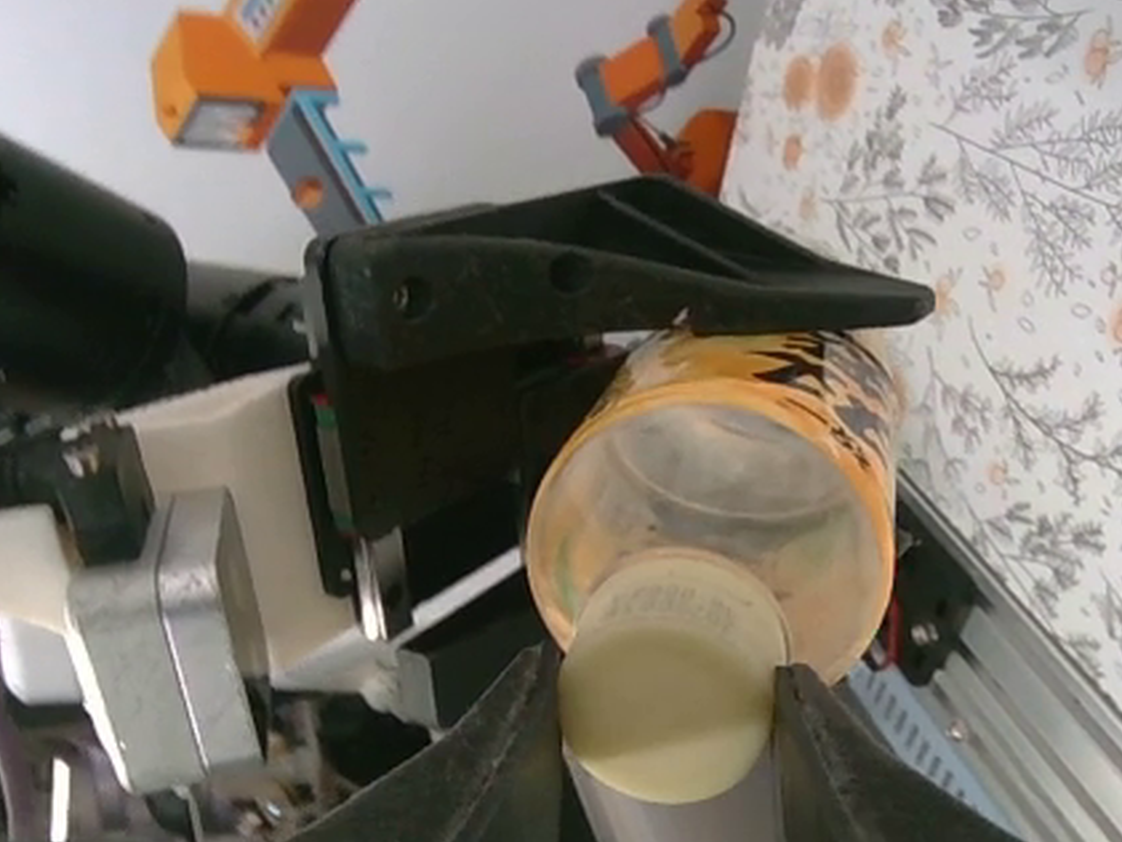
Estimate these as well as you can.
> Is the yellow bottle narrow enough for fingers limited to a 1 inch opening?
no
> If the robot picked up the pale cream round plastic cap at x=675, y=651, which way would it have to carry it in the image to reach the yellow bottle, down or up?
up
